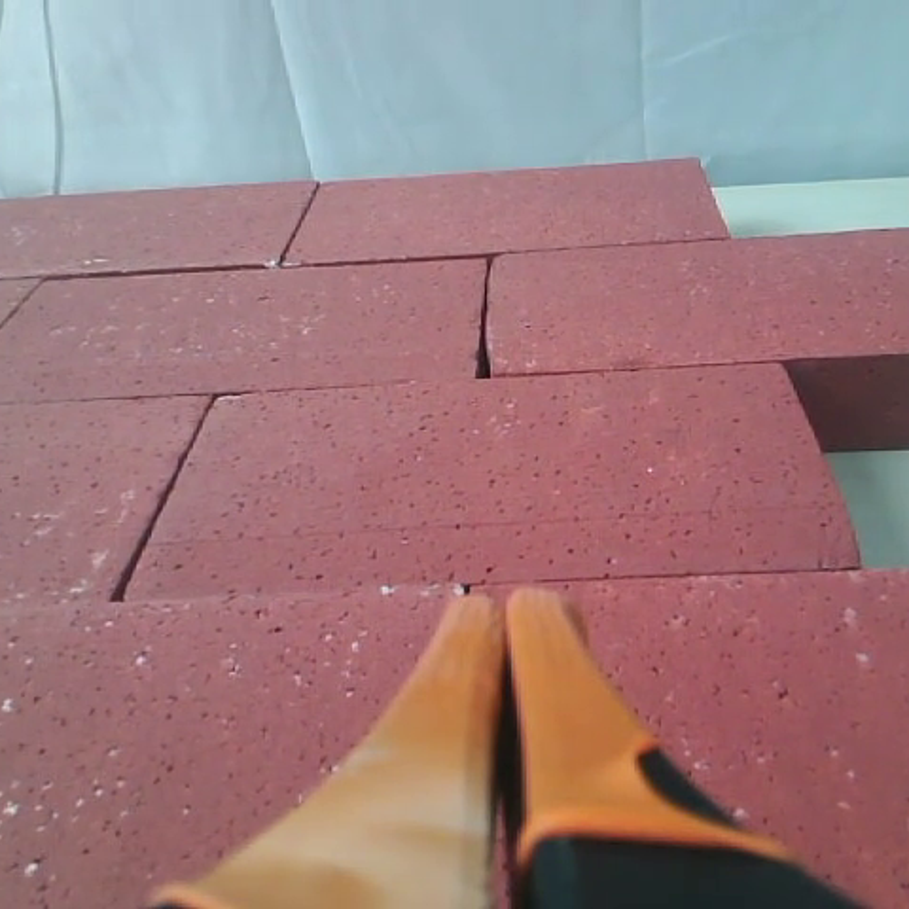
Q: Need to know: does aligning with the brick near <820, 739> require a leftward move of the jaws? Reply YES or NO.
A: NO
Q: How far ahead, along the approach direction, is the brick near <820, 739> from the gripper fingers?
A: 9.6 centimeters
